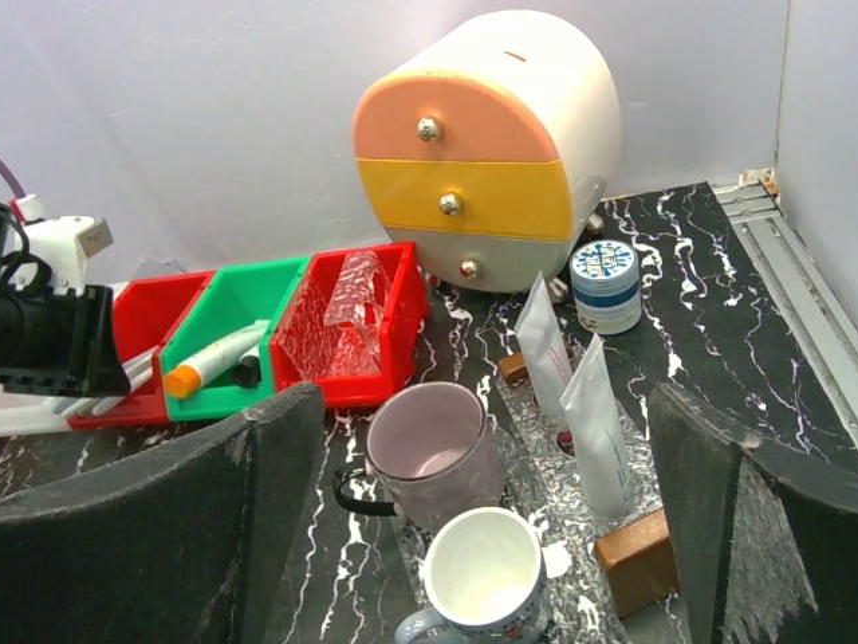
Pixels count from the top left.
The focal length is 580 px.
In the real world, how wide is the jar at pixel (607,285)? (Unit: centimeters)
6.3 cm

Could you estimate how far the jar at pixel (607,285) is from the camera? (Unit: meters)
0.529 m

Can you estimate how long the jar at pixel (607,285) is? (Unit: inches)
3.7 in

